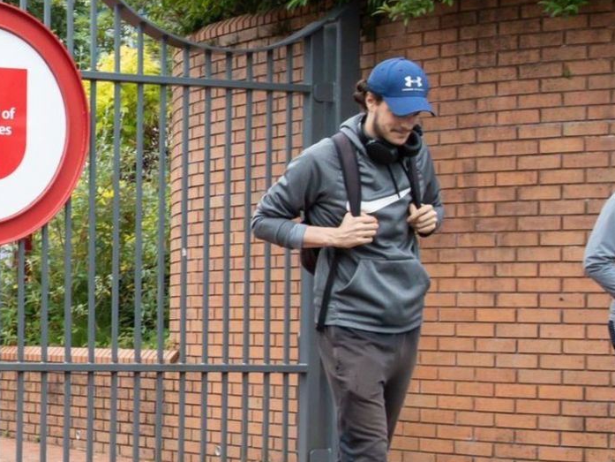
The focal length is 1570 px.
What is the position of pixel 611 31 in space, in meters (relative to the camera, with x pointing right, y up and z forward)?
(1.54, 1.01, 8.05)

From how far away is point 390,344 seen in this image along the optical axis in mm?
5271

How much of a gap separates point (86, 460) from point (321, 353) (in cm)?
373

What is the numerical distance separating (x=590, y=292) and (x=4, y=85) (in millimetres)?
3146

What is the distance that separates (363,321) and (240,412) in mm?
3884

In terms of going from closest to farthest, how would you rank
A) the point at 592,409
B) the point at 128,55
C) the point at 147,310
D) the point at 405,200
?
the point at 405,200, the point at 592,409, the point at 147,310, the point at 128,55

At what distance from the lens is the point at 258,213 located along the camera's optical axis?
17.8 feet

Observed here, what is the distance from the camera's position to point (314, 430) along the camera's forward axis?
8598mm

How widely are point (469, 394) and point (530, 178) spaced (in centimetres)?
118

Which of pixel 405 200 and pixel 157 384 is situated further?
pixel 157 384

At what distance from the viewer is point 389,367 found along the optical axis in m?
5.28

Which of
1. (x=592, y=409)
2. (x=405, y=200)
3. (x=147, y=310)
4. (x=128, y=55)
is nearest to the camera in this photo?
(x=405, y=200)

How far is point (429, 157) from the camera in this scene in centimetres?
550

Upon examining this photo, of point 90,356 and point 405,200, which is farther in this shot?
point 90,356

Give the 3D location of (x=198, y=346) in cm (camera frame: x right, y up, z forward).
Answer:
(-66, -70, 947)

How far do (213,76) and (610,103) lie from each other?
7.46 ft

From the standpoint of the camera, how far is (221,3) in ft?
31.0

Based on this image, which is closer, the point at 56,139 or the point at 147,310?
the point at 56,139

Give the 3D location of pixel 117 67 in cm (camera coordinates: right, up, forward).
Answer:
(-99, 85, 816)

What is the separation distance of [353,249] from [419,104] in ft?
1.74

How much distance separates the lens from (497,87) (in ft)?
27.2

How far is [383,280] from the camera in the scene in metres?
5.27

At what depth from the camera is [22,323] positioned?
312 inches
